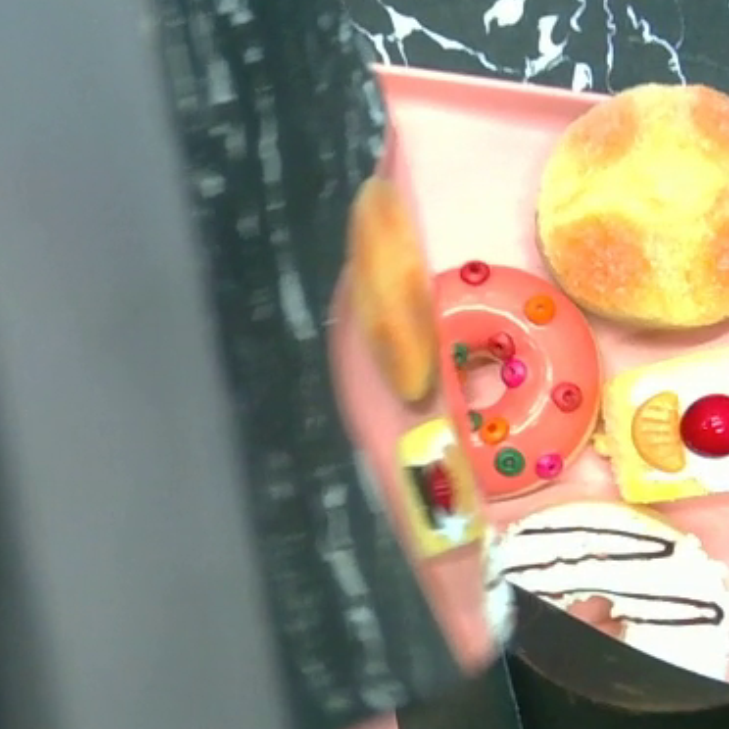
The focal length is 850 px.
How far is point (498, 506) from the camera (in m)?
0.243
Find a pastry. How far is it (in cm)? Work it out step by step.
Pixel: (673, 196)
Edges: (674, 87), (674, 326)
Apparent span = 326 - 87 = 239 px
Actual span ≈ 6.3 cm
Depth = focal length · actual span / apparent span = 850 · 6.3 / 239 = 22.4 cm
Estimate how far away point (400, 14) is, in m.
0.284
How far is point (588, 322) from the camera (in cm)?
24.7
